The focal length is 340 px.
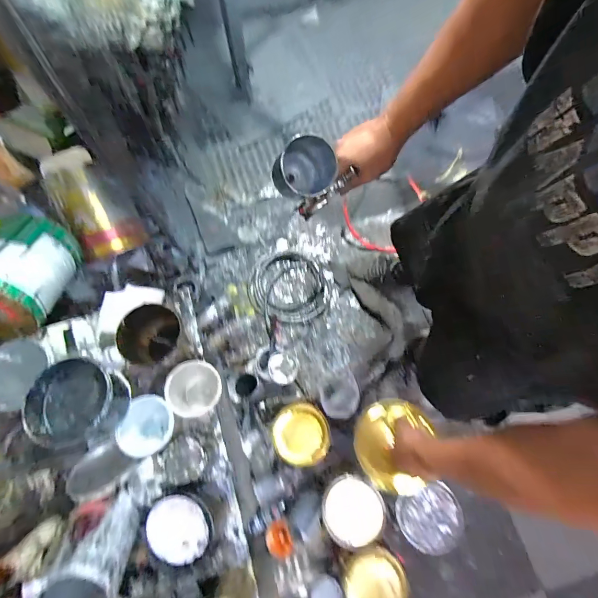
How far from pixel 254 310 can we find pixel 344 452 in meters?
0.60

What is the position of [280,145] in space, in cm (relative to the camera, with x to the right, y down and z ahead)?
(-8.4, -71.8, 159.1)

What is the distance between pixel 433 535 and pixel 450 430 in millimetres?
288

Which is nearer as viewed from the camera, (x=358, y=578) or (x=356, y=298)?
(x=358, y=578)

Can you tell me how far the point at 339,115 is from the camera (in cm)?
159.1

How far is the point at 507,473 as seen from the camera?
340mm

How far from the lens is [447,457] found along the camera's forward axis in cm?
45.2

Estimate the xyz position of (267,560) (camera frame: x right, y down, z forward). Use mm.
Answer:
(-94, 777, 1011)

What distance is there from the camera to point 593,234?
0.24m

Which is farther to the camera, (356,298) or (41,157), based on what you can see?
(356,298)

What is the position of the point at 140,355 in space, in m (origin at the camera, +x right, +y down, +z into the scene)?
(-0.297, 0.106, 0.639)

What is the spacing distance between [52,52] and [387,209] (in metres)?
1.22

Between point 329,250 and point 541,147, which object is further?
point 329,250

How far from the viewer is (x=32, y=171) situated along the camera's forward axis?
0.82 meters

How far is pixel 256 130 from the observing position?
1.55 m

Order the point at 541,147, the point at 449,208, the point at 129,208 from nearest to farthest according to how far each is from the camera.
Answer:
1. the point at 541,147
2. the point at 449,208
3. the point at 129,208

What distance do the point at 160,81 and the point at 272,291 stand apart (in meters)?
0.82

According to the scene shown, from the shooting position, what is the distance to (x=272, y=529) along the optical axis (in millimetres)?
1061

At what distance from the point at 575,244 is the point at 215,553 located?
63.0 cm

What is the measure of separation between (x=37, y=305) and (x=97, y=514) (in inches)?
15.90

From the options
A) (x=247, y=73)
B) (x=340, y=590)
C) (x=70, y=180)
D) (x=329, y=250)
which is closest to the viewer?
(x=70, y=180)

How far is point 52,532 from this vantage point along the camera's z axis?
540 mm

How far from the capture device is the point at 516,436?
0.36m
